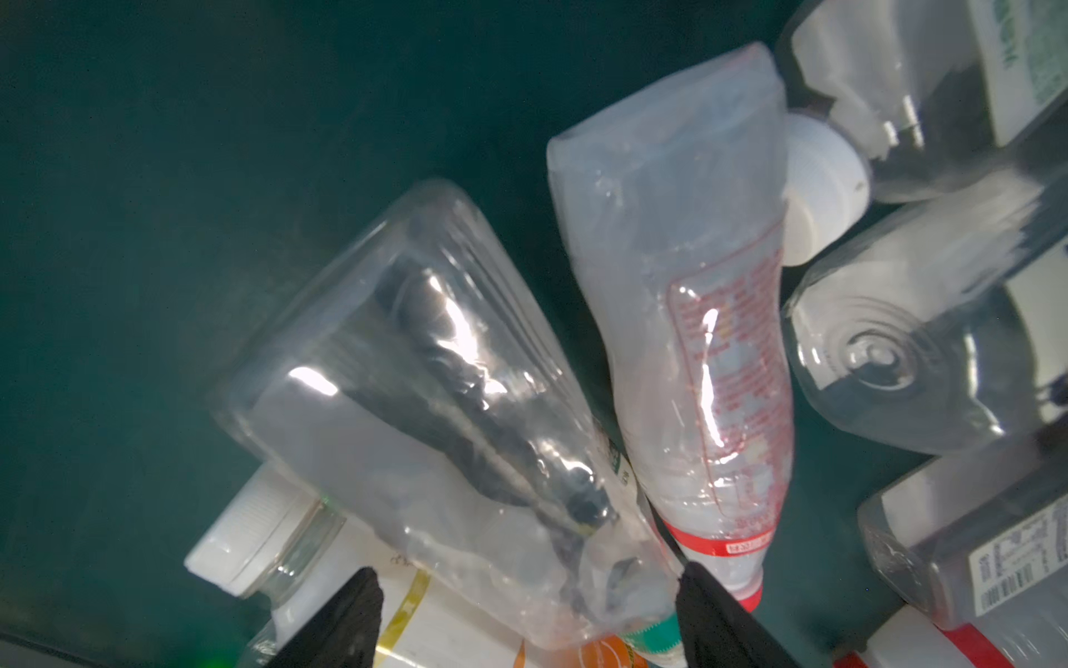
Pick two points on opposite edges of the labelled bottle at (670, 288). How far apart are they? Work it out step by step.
Real size ≈ 12.1 cm
Edge pixels: (665, 78), (676, 538)
Size in the image = √((676 − 665)² + (538 − 78)²) = 460 px
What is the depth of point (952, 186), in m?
0.10
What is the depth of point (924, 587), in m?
0.17
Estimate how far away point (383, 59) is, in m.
0.11
